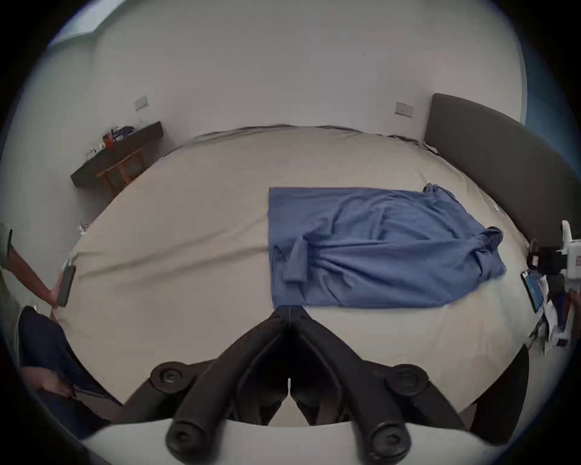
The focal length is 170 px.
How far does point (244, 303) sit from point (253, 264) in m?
0.07

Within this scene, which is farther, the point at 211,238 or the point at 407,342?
the point at 211,238

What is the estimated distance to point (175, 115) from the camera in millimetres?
986

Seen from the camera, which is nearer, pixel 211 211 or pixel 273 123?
pixel 211 211

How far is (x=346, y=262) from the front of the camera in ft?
0.91

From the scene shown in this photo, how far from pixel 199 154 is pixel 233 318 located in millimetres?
858

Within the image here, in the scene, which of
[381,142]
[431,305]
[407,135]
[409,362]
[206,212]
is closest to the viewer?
[409,362]

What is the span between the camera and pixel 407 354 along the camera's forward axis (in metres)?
0.17

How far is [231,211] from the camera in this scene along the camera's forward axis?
392mm

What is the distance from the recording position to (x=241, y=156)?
2.212ft

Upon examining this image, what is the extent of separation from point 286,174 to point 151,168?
834mm

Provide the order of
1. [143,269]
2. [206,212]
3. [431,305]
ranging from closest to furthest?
[431,305] < [143,269] < [206,212]

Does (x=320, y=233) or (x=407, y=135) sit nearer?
(x=320, y=233)

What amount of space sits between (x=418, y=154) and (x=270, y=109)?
1060mm

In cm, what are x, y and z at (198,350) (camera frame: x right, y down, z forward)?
(-12.9, 16.3, 18.1)

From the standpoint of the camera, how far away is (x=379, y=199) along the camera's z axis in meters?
0.41

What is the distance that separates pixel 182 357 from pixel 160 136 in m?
1.67

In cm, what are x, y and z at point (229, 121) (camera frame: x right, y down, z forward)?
(-46.7, -85.7, 108.9)

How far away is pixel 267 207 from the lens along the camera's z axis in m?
0.40

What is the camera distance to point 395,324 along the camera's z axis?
7.92 inches

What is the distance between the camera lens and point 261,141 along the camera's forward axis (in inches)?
32.72

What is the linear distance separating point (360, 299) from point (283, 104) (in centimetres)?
129.4

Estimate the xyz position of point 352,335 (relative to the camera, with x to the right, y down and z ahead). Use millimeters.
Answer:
(84, 140, 199)
